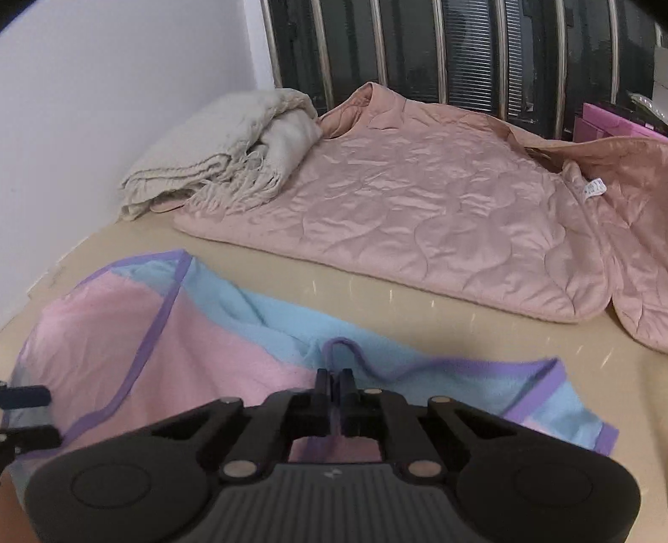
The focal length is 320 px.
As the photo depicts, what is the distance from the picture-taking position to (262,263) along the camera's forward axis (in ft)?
0.91

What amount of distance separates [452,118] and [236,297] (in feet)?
1.91

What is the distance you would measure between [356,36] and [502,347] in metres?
0.70

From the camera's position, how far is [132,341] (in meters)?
0.21

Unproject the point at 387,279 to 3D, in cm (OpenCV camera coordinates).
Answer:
(4.0, 0.6, 23.5)

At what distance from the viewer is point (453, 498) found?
0.139 ft

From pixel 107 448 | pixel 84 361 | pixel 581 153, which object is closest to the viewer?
pixel 107 448

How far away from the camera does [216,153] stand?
363mm

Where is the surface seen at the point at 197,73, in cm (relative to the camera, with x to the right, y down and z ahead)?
(-31.6, -47.6, 58.7)

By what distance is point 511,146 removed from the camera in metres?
0.48

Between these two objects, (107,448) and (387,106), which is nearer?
(107,448)

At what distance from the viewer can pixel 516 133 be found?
0.47 m

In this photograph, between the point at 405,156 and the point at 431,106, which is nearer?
the point at 405,156

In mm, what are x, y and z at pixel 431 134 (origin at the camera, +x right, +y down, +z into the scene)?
(189, -272, 556)

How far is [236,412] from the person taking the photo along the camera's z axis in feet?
0.26

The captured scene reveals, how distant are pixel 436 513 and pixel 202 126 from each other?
0.53 meters

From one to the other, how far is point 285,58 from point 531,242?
72.9cm

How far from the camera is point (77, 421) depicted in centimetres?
15.0

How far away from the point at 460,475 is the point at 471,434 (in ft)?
0.06

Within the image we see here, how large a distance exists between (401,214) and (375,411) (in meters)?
0.24

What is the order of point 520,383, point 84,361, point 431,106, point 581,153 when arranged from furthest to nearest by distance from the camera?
1. point 431,106
2. point 581,153
3. point 84,361
4. point 520,383

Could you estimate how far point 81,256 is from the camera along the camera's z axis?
0.38 metres

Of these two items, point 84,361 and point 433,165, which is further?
point 433,165
